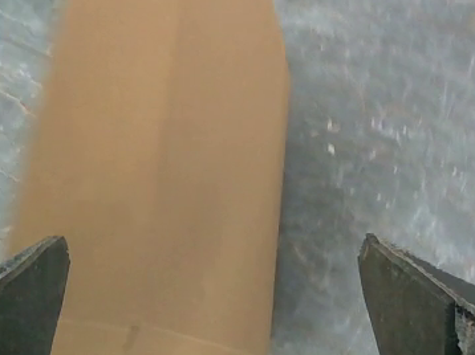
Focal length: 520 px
* **forward reach from the fingertips to the brown corrugated cardboard box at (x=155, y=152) (mm):** 72
